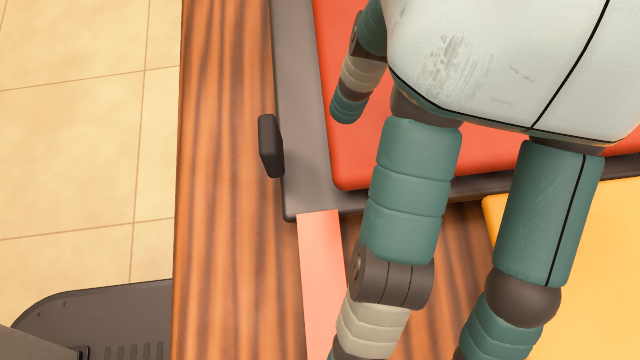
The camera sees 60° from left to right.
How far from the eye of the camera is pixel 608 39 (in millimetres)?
104

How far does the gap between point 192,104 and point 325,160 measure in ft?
0.35

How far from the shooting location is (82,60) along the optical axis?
1.53 m

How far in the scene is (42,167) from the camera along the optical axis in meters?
1.38

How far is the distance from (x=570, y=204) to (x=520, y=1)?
0.178 ft

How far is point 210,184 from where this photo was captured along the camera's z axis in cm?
33.0

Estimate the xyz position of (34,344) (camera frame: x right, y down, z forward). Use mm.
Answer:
(-403, 232, 775)

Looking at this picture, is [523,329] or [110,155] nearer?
[523,329]

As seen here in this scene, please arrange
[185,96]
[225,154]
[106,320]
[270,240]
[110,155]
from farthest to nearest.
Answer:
[110,155] → [106,320] → [185,96] → [225,154] → [270,240]

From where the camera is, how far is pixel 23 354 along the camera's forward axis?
74.7 centimetres

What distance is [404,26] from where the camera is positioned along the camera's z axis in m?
0.12

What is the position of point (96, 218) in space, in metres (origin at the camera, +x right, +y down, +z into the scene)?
(-0.529, 0.091, 1.300)

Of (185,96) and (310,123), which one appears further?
(185,96)

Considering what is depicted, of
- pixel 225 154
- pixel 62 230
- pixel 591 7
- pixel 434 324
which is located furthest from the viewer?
pixel 62 230

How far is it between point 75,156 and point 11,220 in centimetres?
21.1

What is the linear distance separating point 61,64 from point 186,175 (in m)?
1.40

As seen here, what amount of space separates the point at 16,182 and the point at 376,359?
144.3 centimetres

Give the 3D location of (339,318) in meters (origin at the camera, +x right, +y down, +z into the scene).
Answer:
(0.005, 0.038, 0.152)

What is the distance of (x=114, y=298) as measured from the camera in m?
0.94

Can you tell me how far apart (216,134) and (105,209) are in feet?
3.50

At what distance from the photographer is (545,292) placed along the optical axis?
0.14 metres

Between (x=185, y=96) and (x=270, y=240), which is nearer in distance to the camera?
(x=270, y=240)

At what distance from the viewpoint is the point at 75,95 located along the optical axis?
1.48 m
